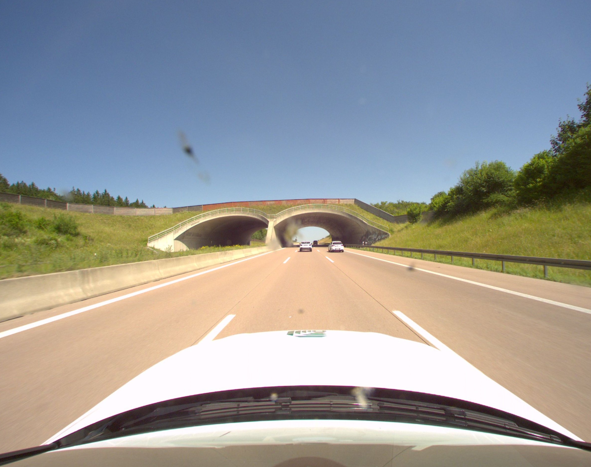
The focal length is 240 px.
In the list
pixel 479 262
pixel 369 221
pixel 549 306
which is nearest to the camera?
pixel 549 306

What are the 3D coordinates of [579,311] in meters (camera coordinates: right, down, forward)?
(5.81, 1.58, 4.69)

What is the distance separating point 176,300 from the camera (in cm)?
648

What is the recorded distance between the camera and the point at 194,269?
43.9 feet

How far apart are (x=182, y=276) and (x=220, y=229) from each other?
6476cm

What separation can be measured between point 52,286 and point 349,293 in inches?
301

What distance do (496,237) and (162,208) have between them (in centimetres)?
6723

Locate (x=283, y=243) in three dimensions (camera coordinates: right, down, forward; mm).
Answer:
(-3625, 3095, 75497)

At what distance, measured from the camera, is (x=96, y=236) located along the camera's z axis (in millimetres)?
41942

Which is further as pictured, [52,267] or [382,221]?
[382,221]

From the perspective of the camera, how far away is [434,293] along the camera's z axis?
259 inches

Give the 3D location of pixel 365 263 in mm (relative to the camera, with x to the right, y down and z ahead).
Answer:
(4615, 1948, 15668)

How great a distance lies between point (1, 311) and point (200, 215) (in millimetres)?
57905

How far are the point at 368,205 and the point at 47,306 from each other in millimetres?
58217

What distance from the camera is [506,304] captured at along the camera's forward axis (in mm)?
5412

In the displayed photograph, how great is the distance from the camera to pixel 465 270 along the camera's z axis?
11321 mm

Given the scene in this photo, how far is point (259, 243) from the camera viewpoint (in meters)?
38.5

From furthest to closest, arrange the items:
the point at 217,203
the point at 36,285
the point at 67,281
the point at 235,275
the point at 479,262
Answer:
the point at 217,203 → the point at 479,262 → the point at 235,275 → the point at 67,281 → the point at 36,285

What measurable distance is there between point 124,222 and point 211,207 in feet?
62.3

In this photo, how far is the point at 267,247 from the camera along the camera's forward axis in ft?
129

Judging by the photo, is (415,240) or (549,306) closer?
(549,306)

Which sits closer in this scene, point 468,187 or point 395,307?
point 395,307

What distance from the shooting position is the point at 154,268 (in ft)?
33.5
